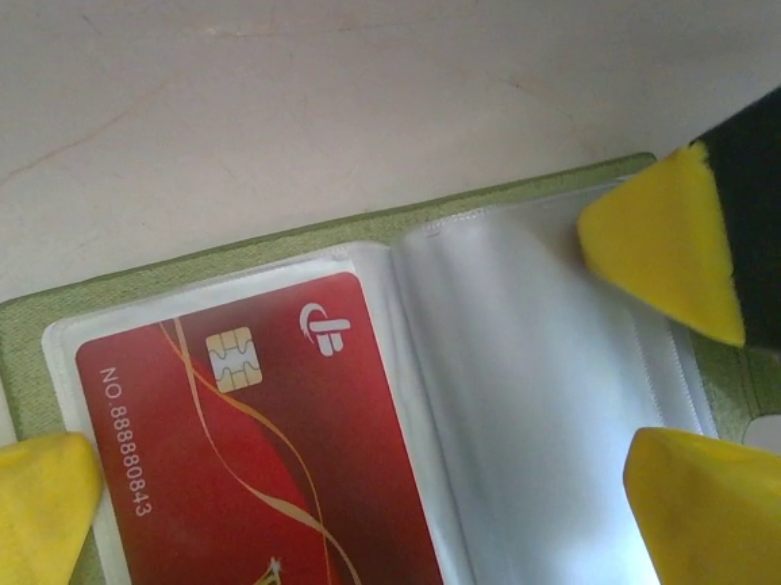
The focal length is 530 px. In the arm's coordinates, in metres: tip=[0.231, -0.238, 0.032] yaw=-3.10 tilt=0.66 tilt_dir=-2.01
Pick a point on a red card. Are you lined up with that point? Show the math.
Red card: at (254, 455)
Going straight down, the gripper lands at: (337, 443)
Gap right in the image ≈ -0.016 m
Gap up in the image ≈ 0.000 m
Image right, in the arm's axes = (cos(yaw), sin(yaw)) = (cos(-3.10), sin(-3.10)) = (-0.999, -0.042)
Image up, in the arm's axes = (-sin(yaw), cos(yaw)) = (0.042, -0.999)
Move = gap right × image right + gap up × image up = -0.016 × (-0.999, -0.042) + 0.000 × (0.042, -0.999) = (0.016, 0.001) m
Goal = tip + move = (0.231, -0.238) + (0.016, 0.001) = (0.247, -0.237) m
Length of the move = √(0.016² + 0.001²) = 0.016 m
Lined up (within 0.02 m)? 0.016 < 0.02, so yes
